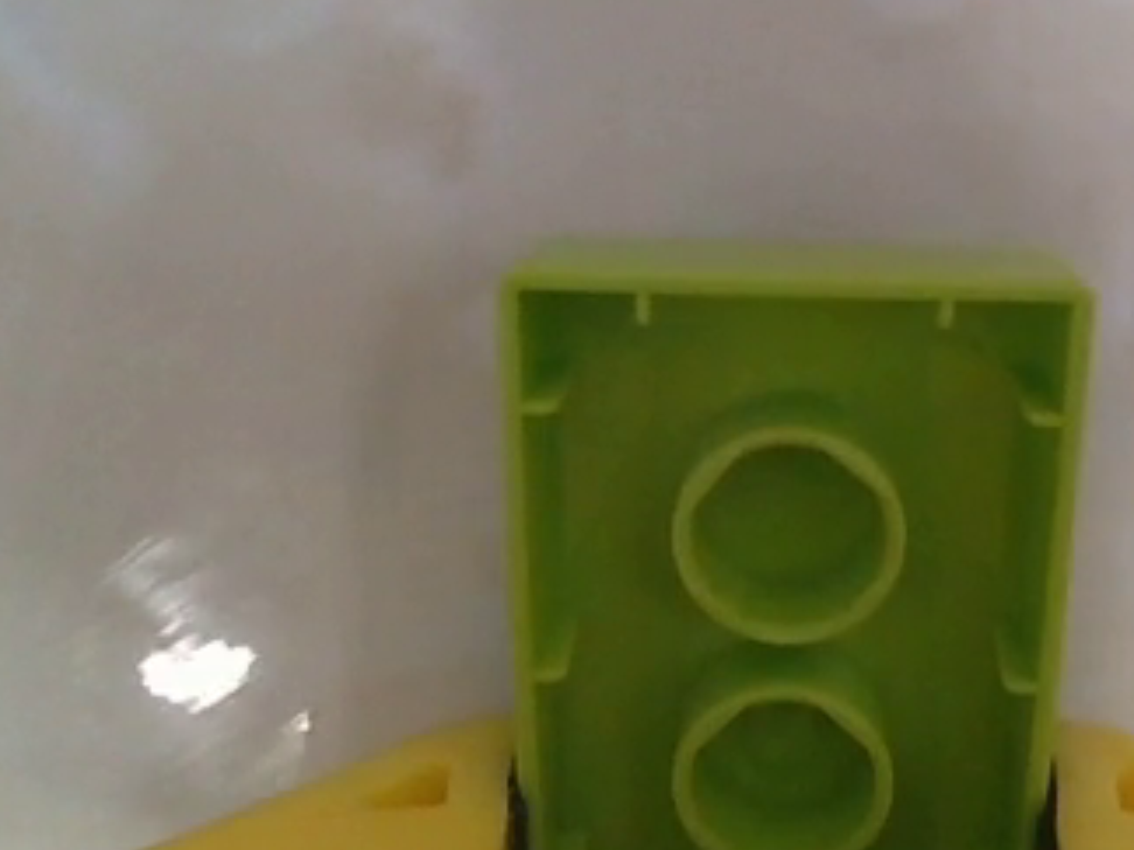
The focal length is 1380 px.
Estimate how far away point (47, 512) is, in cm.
9.3
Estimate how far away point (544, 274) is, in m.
0.077
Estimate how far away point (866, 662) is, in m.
0.087
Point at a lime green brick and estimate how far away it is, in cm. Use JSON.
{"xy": [796, 498], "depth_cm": 8.4}
